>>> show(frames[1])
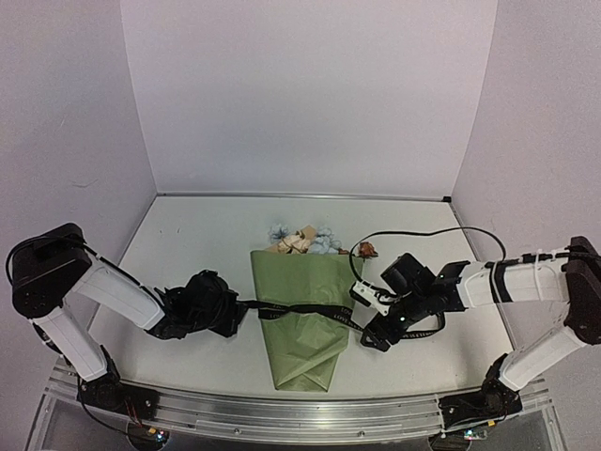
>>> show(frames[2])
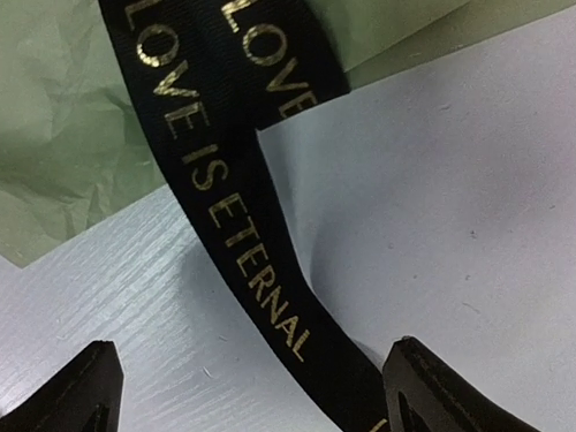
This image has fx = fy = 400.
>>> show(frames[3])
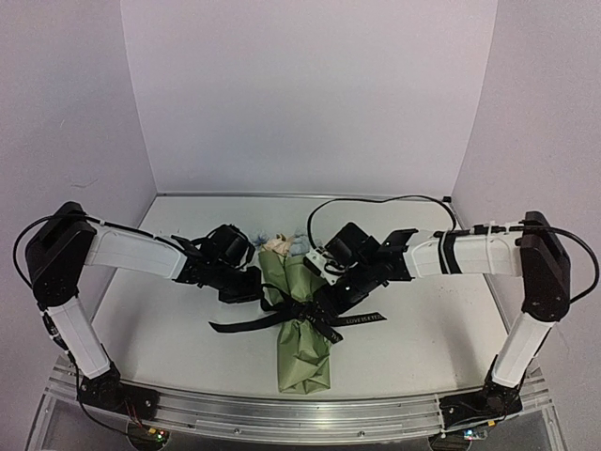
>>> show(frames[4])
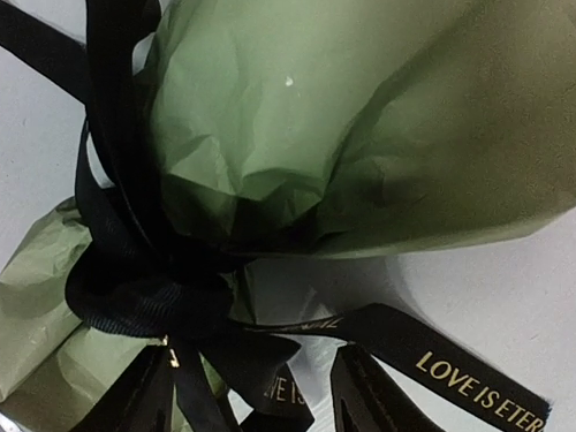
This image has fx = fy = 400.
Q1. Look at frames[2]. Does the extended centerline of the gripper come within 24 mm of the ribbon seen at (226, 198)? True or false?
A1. False

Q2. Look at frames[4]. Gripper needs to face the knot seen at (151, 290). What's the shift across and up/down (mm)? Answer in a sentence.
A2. Shift it 28 mm left and 14 mm up.

